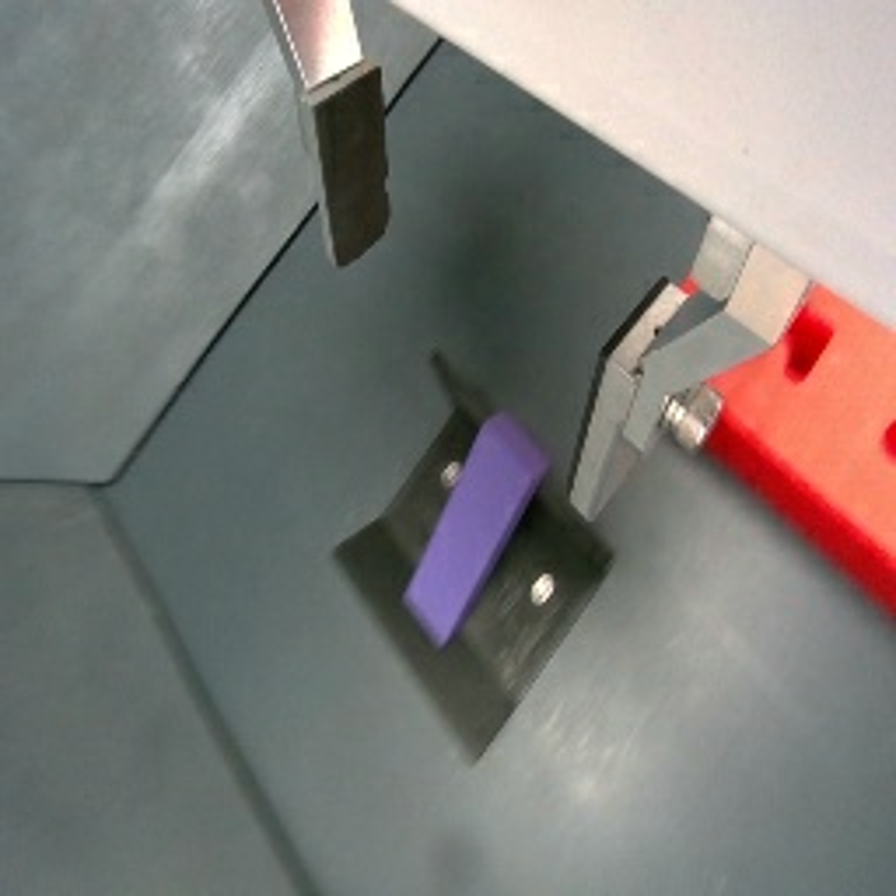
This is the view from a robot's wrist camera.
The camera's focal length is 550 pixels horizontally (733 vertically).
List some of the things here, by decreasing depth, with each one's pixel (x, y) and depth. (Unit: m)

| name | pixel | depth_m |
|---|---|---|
| black metal bracket | [551, 565] | 0.319 |
| purple block | [502, 474] | 0.266 |
| red plastic part | [810, 421] | 0.261 |

